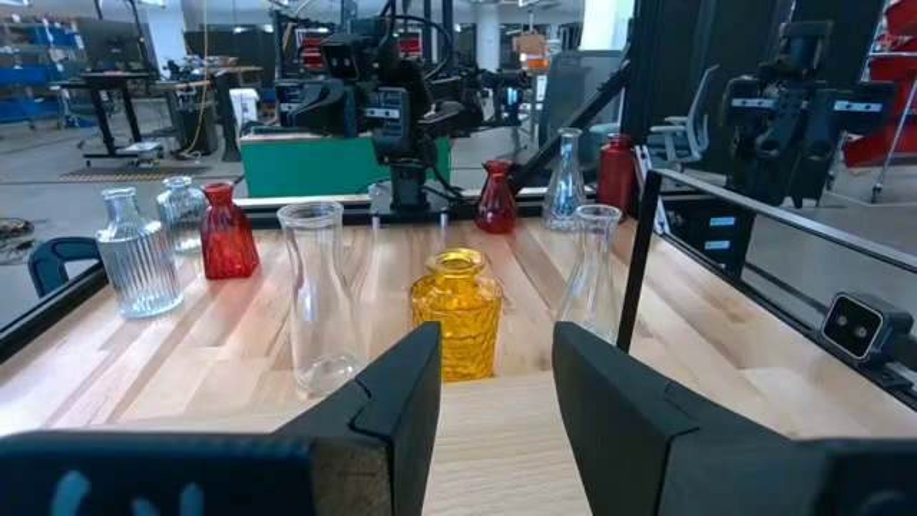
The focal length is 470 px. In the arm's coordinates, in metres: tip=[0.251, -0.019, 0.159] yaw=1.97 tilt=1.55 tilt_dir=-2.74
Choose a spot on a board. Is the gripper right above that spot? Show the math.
Board: at (493, 387)
Going straight down, the gripper lands: below the picture
Gap right in the picture ≈ 0.007 m
Gap up in the picture ≈ 0.155 m
Picture right, in the arm's axes = (cos(yaw), sin(yaw)) = (cos(1.97), sin(1.97)) = (-0.389, 0.921)
Picture up, in the arm's axes = (-sin(yaw), cos(yaw)) = (-0.921, -0.389)
Move = gap right · picture right + gap up · picture up = 0.007 · (-0.389, 0.921) + 0.155 · (-0.921, -0.389) = (-0.145, -0.054) m
New position = tip + move = (0.251, -0.019) + (-0.145, -0.054) = (0.106, -0.073) m
Length of the move = √((-0.145)² + (-0.054)²) = 0.155 m
Lined up (within 0.02 m)? 0.155 ≥ 0.02, so no
